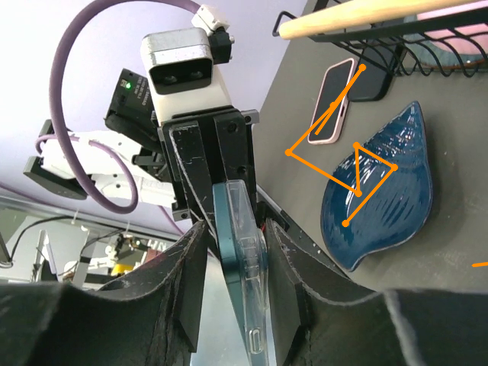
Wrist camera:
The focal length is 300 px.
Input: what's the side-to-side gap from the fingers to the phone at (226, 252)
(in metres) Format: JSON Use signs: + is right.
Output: {"right_m": -0.005}
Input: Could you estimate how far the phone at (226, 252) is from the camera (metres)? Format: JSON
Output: {"result_m": 0.137}
